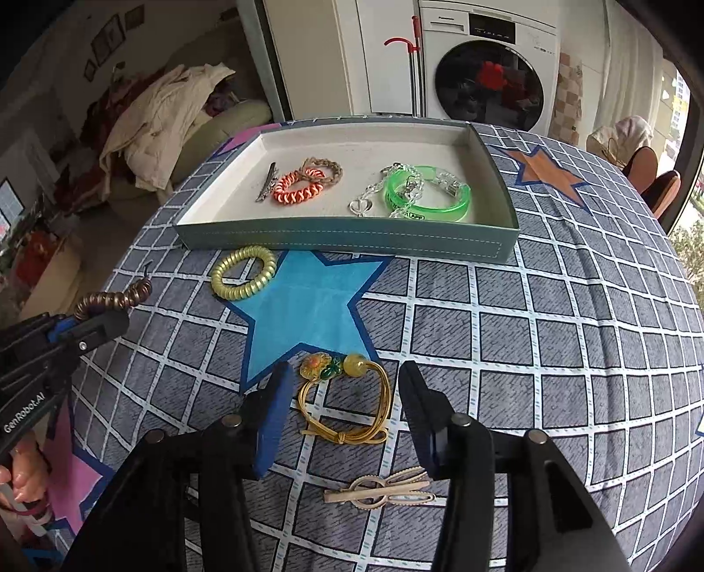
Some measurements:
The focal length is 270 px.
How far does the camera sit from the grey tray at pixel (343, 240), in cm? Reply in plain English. Depth: 19.3 cm.
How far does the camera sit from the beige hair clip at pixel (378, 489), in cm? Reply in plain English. Depth: 11.1 cm.
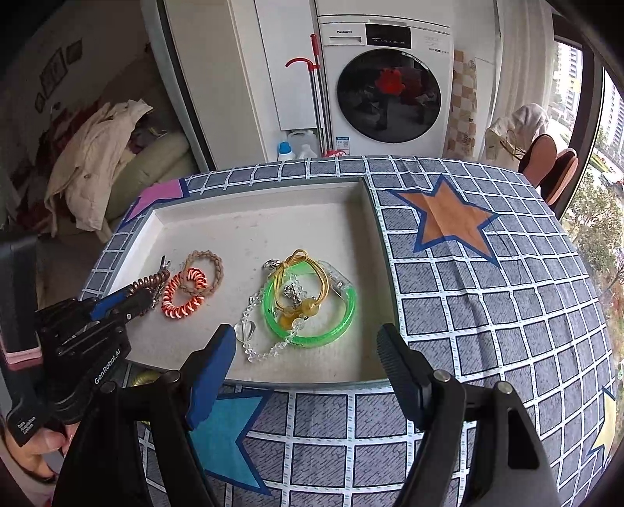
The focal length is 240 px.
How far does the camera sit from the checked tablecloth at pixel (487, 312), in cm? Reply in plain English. Depth: 17.0 cm.
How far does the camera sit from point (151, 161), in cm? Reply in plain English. Depth: 72.2 cm.
